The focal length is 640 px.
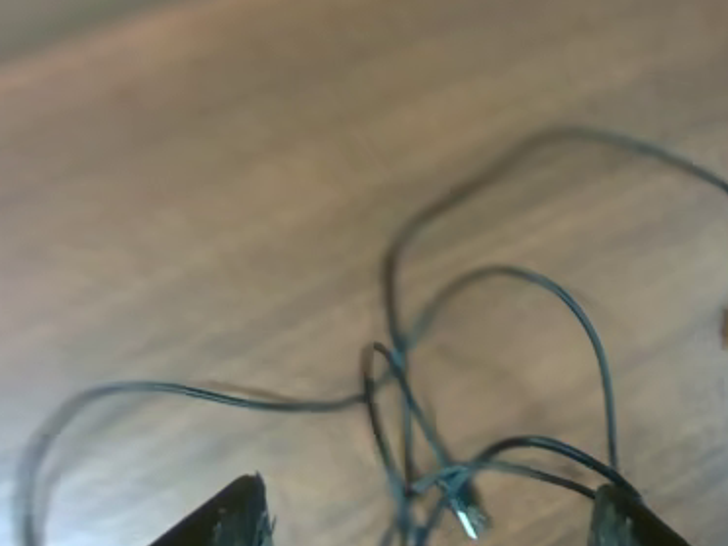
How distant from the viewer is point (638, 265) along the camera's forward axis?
33.0cm

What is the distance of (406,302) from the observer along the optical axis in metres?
0.334

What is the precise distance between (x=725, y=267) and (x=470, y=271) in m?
0.139

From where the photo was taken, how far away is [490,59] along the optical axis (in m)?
0.389

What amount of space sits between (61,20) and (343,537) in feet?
1.153

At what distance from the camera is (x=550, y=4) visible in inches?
15.85

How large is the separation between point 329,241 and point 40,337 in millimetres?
156

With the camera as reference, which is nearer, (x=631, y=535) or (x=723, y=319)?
(x=631, y=535)

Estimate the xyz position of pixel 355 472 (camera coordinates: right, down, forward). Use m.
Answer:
(-0.004, 0.095, 0.304)

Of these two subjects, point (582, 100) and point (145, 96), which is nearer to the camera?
point (582, 100)

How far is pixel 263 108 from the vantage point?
389mm

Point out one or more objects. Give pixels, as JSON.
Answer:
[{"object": "tangled cables", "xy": [466, 513]}]

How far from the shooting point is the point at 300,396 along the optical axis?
32.0cm

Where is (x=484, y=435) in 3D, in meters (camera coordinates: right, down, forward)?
(0.059, 0.079, 0.304)

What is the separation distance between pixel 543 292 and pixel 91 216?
252 millimetres

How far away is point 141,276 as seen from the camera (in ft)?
1.159

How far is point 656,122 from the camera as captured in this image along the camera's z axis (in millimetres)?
363

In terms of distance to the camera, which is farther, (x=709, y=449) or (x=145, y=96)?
(x=145, y=96)
